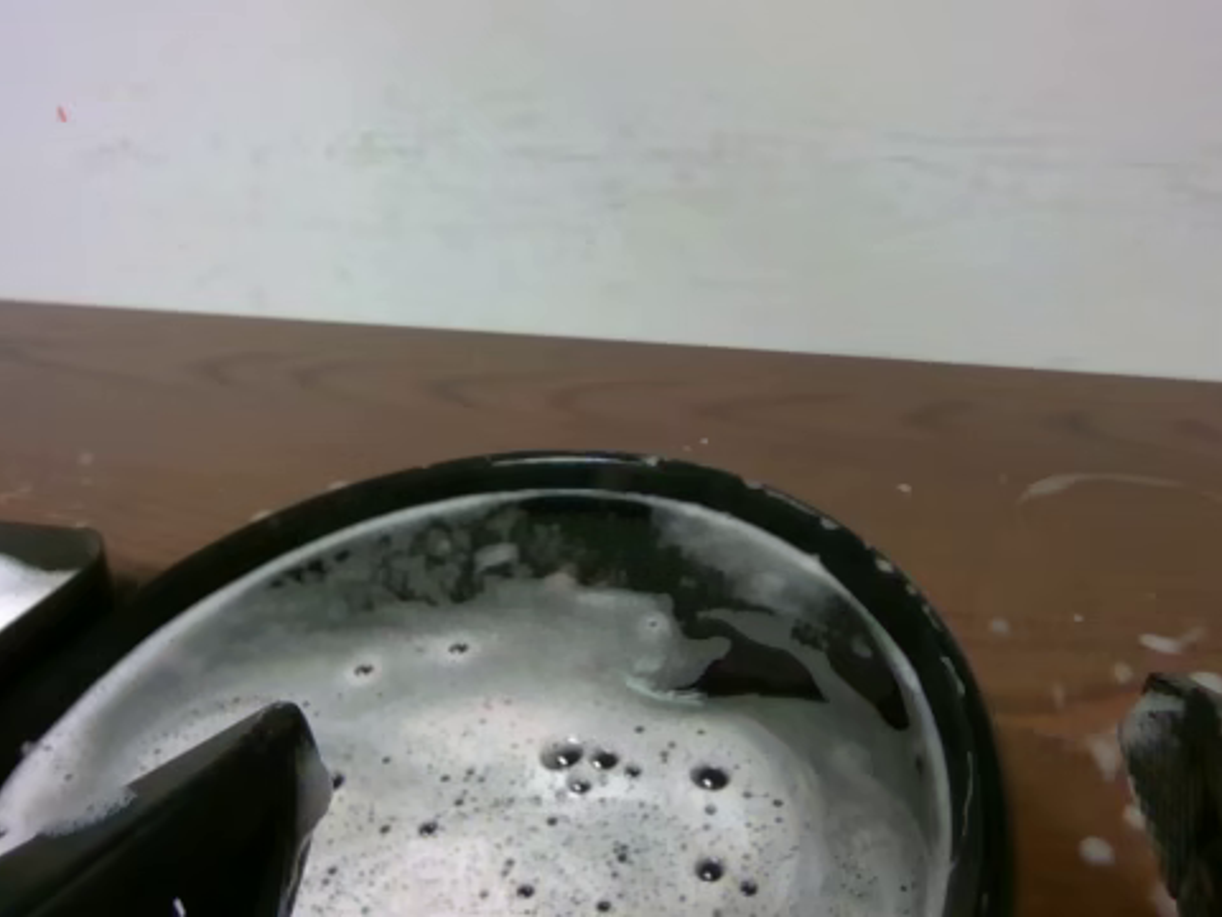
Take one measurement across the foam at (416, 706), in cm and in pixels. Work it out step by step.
Real span ≈ 32.5 cm
Endpoints: (75, 706), (925, 706)
Span in pixels = 925 - 75 = 850 px
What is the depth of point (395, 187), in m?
0.619
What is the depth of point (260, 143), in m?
0.625
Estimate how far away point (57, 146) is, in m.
0.668
